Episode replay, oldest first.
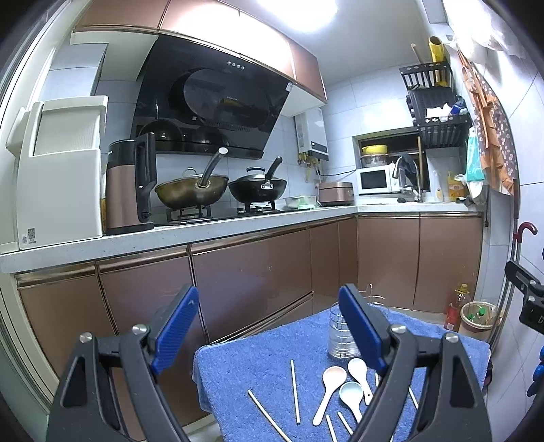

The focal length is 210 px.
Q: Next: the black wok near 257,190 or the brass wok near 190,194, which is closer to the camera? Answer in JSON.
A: {"estimate": "brass wok"}
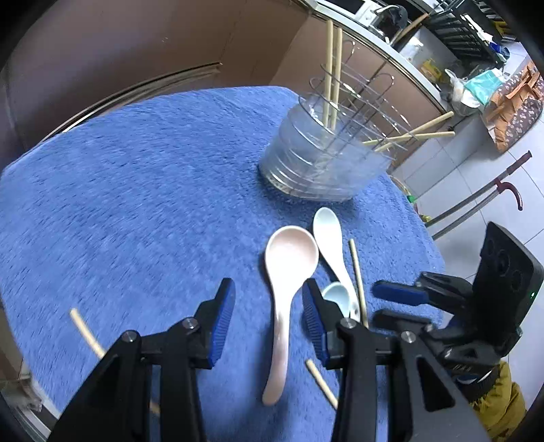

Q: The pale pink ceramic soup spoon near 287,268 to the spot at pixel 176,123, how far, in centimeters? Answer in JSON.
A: {"estimate_cm": 21.2}
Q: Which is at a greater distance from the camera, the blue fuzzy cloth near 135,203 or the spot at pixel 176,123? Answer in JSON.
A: {"estimate": "spot at pixel 176,123"}
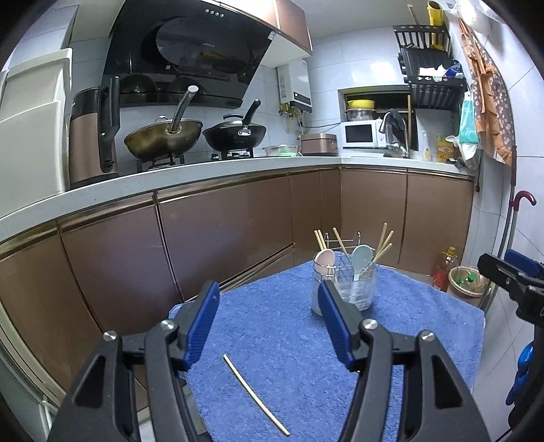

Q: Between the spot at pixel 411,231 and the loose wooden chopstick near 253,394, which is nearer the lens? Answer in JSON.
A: {"estimate": "loose wooden chopstick near 253,394"}
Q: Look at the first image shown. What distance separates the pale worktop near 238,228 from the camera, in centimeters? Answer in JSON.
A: {"estimate_cm": 64.4}
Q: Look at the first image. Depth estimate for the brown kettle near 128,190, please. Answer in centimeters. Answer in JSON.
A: {"estimate_cm": 44.9}
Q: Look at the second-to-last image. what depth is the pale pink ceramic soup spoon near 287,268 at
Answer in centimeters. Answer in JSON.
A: {"estimate_cm": 17.7}
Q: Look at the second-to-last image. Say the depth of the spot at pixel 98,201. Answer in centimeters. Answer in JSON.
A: {"estimate_cm": 13.4}
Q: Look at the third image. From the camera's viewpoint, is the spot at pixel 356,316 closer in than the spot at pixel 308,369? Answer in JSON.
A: {"estimate": true}
